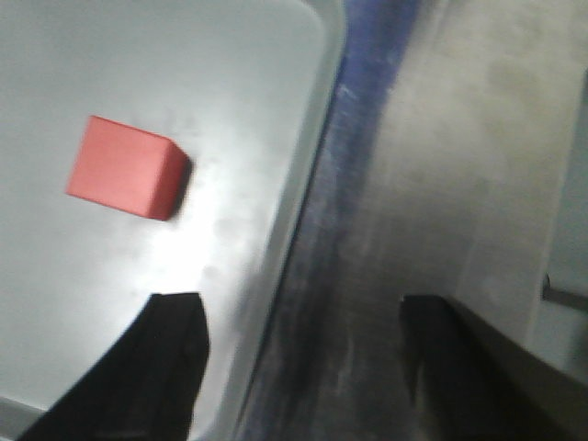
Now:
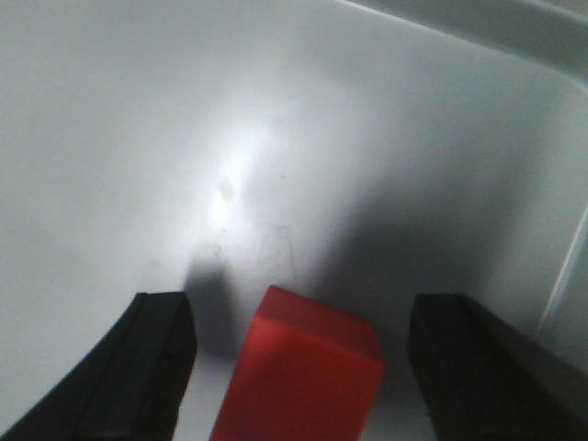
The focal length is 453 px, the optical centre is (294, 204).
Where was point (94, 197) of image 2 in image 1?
out of view
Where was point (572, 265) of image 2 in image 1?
[306, 122]
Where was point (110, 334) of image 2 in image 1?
on the gripper
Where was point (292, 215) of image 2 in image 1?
[135, 104]
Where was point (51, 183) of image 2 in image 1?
out of view
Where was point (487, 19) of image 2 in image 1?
out of view
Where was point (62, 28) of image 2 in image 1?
out of view
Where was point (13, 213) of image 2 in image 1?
out of view
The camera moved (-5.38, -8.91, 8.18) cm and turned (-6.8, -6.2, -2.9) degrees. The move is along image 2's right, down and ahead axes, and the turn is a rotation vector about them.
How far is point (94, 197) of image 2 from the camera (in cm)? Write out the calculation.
Match in image 1: out of view, so can't triangulate
Estimated depth: about 16.7 cm
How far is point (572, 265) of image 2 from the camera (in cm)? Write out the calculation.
Match in image 1: (306, 122)
Lens distortion: small
Without the rotation = (306, 122) rotated by (6.8, 6.2, 2.9) degrees = (362, 66)
Parallax in x = 362 - 572 = -210 px
Pixels from centre = 362 - 294 = 68 px
Depth = (focal length * move right - pixels from centre * move ahead) / parallax = (453 * (-5.38) - 68 * 8.18) / (-210) = (-2437.14 - 556.24) / (-210) = -2993.38 / (-210) = 14.3 cm
